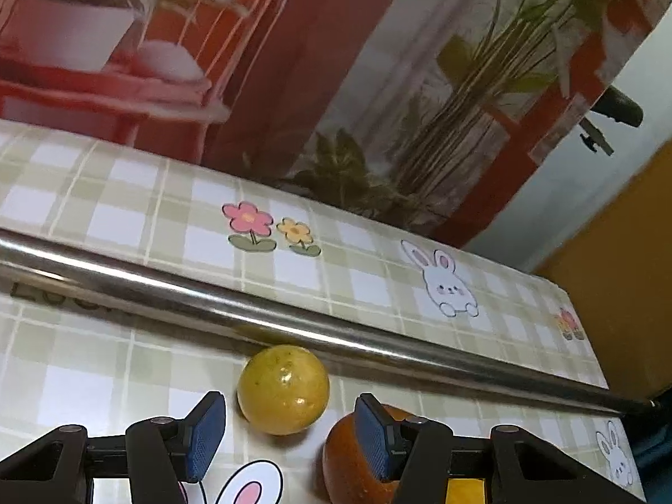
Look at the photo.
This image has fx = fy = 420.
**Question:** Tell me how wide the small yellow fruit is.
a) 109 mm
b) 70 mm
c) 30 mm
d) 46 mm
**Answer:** d

